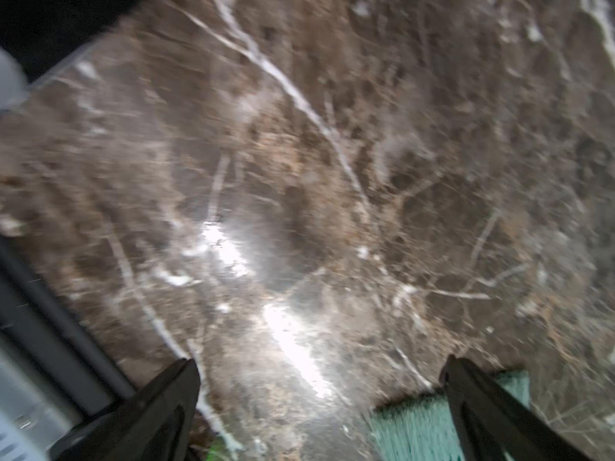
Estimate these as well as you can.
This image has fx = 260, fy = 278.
Of point (216, 64) and point (242, 301), the more remote from the camera is point (242, 301).
The camera sees point (197, 137) at a depth of 6.5 inches.
From point (139, 307) to point (197, 137) it is 4.7 inches.
The distance from the camera to point (139, 307) is 7.5 inches.
Straight-line distance, point (30, 265) to point (423, 160): 10.7 inches.
The estimated depth of point (30, 265) from the camera is 7.3 inches.
The scene depth at point (423, 160) is 6.5 inches.
Point (113, 211) has a depth from the camera of 6.9 inches.
